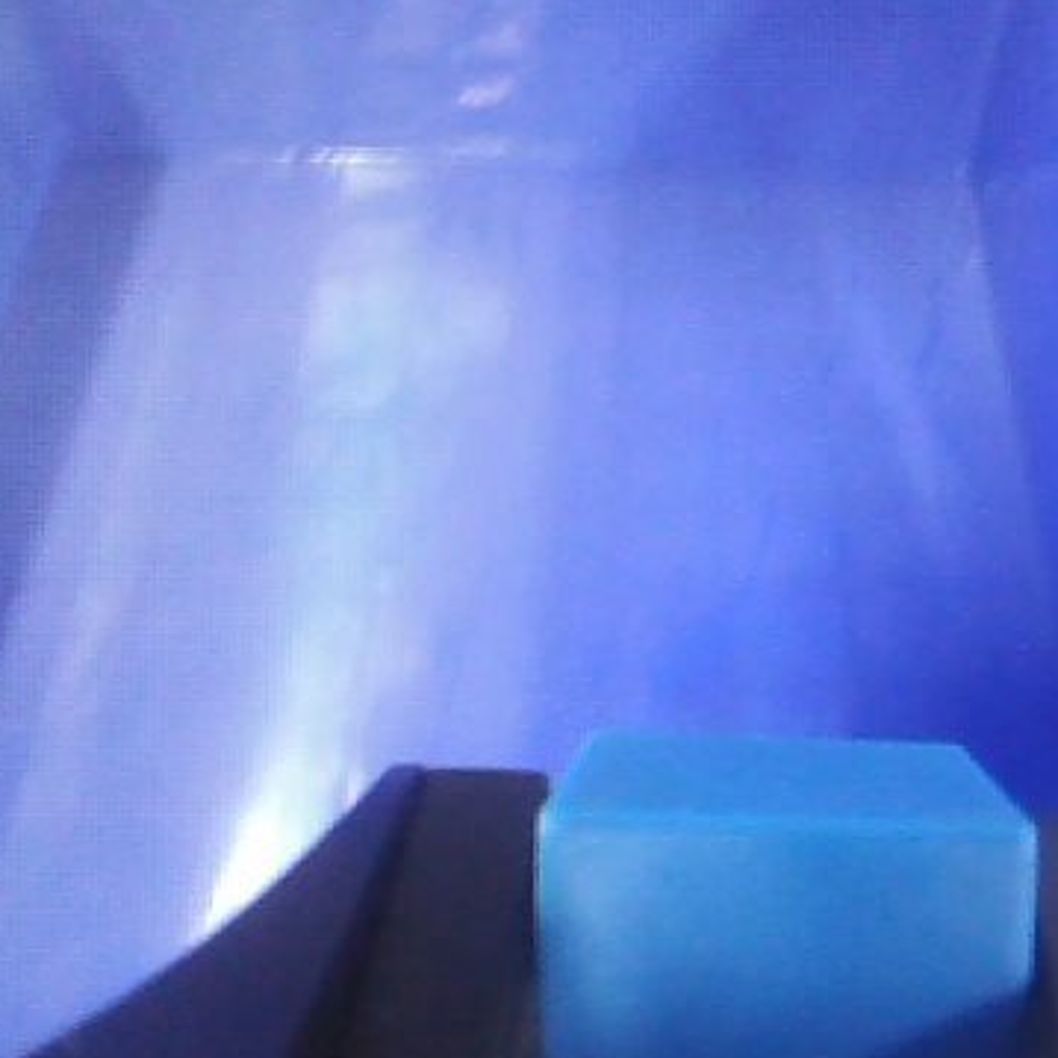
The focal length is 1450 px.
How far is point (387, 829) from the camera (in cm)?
10.0
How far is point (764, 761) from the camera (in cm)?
11.4
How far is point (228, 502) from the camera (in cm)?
40.8
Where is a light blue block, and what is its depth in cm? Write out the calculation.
Pixel: (791, 920)
Opposite edges: (544, 1015), (1019, 1020)
Size in the image = √((1019 − 544)² + (1020 − 1015)²) = 475 px
Actual size ≈ 3.1 cm
Distance from the camera = focal length × actual size / size in the image = 1450 × 3.1 / 475 = 9.5 cm
